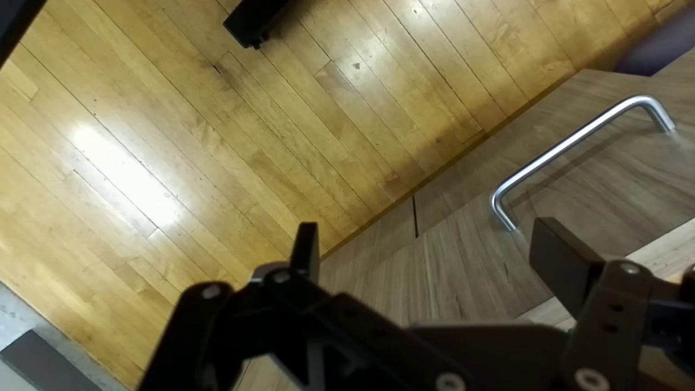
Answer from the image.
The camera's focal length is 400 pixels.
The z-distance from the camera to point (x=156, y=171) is 1.072m.
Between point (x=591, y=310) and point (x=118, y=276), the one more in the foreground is point (x=591, y=310).
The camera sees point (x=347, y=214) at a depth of 1.065m.
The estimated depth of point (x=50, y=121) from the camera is 1.053m.
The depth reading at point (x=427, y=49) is 0.915m.
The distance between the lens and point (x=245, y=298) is 0.115m.
